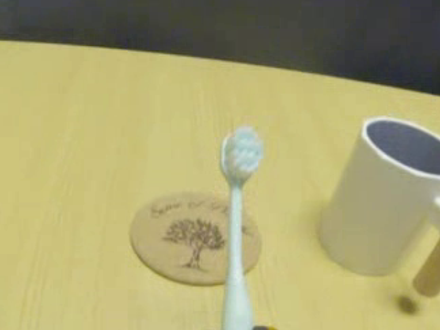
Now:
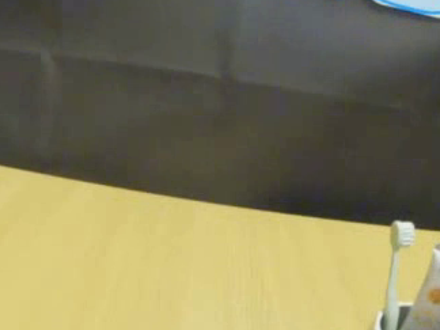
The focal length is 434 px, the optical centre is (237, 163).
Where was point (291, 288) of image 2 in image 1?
[260, 128]
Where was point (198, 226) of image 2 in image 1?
[161, 76]
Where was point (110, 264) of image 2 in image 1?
[70, 110]
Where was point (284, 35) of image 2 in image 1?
out of view
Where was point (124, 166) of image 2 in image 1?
[82, 35]
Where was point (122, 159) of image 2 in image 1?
[80, 28]
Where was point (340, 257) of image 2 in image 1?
[309, 105]
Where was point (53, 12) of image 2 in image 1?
out of view
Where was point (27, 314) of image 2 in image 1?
out of view
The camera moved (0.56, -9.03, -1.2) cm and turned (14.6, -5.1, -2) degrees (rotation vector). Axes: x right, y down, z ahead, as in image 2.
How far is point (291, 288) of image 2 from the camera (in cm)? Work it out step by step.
Same point in image 1: (260, 128)
Lens distortion: too large to triangulate
Depth by eye ≈ 51.2 cm
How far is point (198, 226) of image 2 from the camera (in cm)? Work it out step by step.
Same point in image 1: (161, 76)
Lens distortion: too large to triangulate
Depth by eye ≈ 62.7 cm
